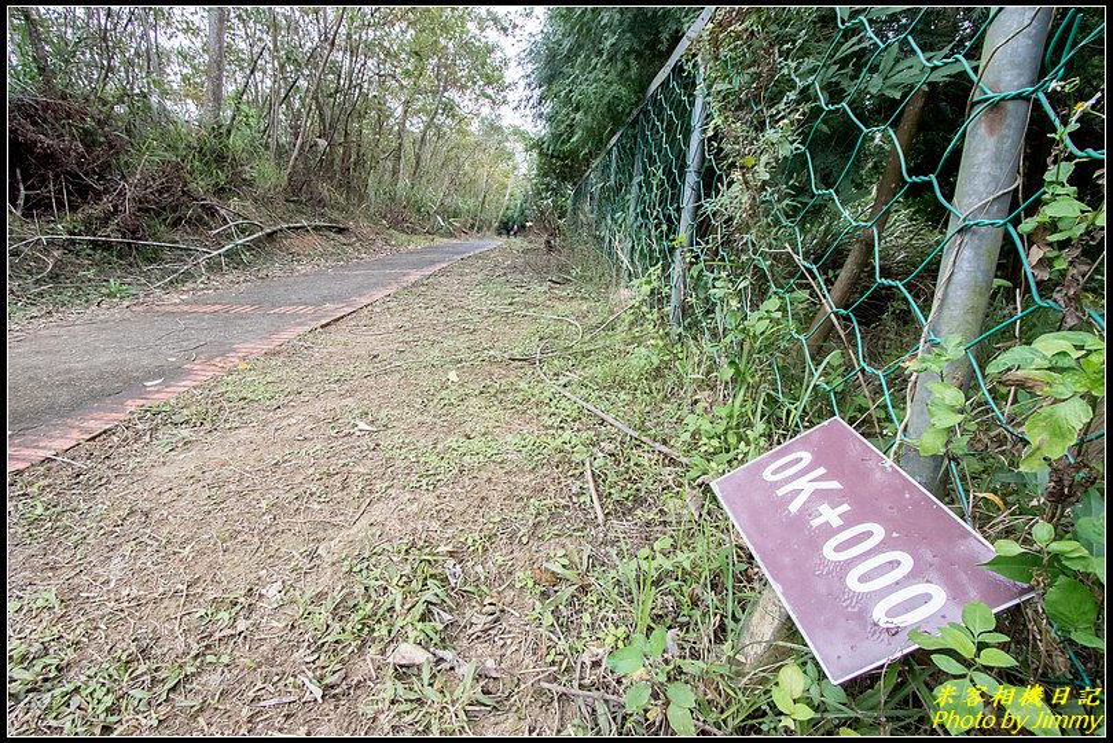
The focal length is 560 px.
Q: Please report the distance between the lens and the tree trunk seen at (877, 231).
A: Approximately 104.5 cm.
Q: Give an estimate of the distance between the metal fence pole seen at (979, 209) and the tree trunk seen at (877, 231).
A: Approximately 43.1 cm.
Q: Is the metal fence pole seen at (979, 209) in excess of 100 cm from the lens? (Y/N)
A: N
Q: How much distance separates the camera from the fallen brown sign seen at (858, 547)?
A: 65.7 cm or so.
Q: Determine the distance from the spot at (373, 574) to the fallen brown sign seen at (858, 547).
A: Straight line: 73.8 cm.
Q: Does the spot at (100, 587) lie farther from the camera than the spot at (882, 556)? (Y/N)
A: Y
